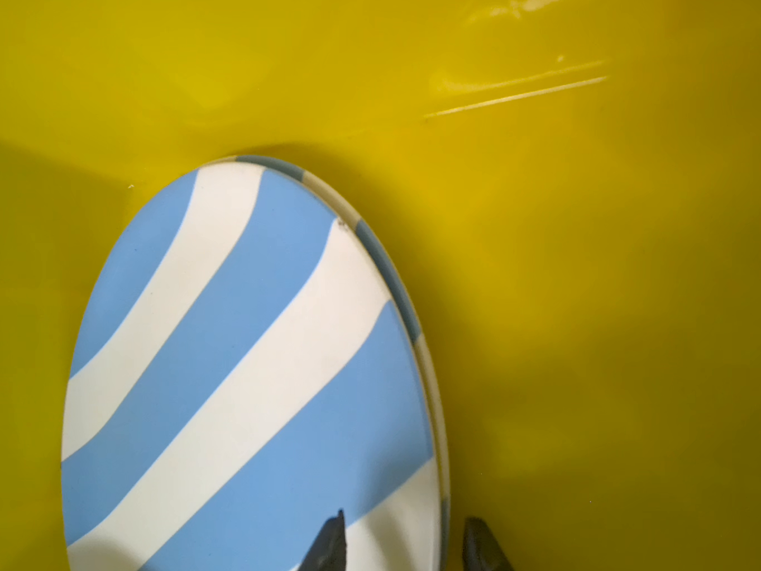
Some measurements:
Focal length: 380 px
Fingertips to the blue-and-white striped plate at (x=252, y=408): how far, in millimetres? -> 68 millimetres
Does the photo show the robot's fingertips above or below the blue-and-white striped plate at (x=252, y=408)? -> below
